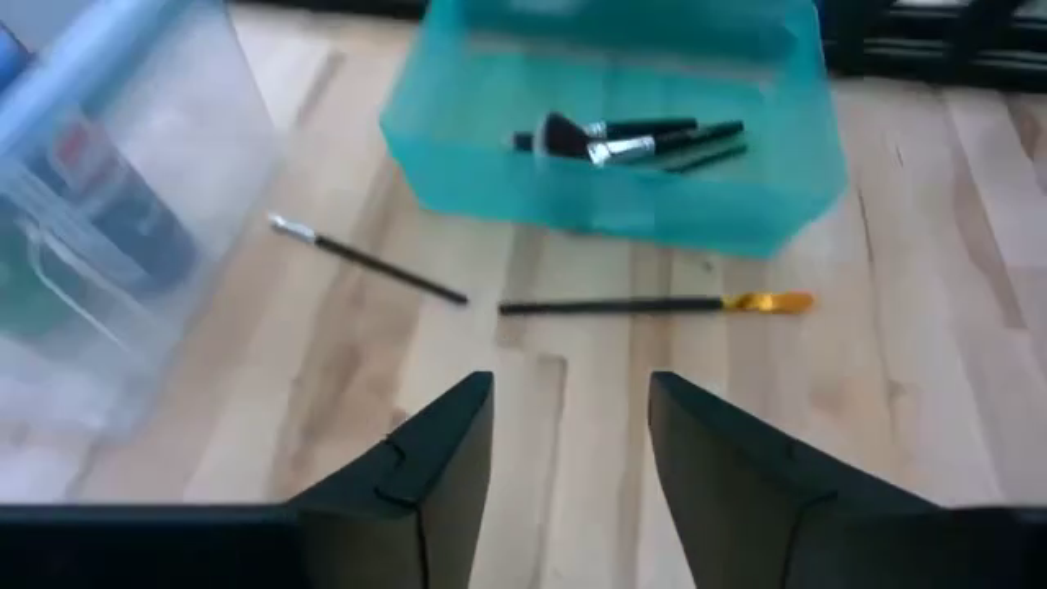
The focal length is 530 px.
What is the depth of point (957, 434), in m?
0.277
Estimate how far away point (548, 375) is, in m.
0.290
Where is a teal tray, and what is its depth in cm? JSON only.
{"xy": [503, 66], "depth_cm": 41.5}
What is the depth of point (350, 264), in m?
0.322
